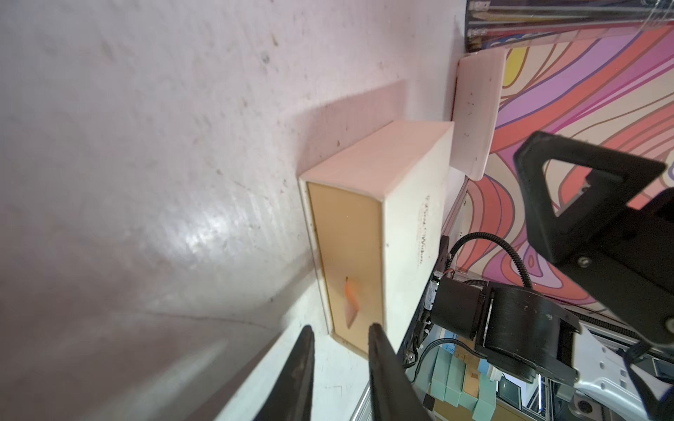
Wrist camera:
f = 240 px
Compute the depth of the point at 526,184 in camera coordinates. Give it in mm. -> 123
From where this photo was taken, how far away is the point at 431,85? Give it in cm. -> 19.9
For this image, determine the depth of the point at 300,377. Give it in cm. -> 7.0
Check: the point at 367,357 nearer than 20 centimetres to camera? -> yes
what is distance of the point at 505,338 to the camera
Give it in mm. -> 252
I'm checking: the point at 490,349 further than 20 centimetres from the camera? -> yes
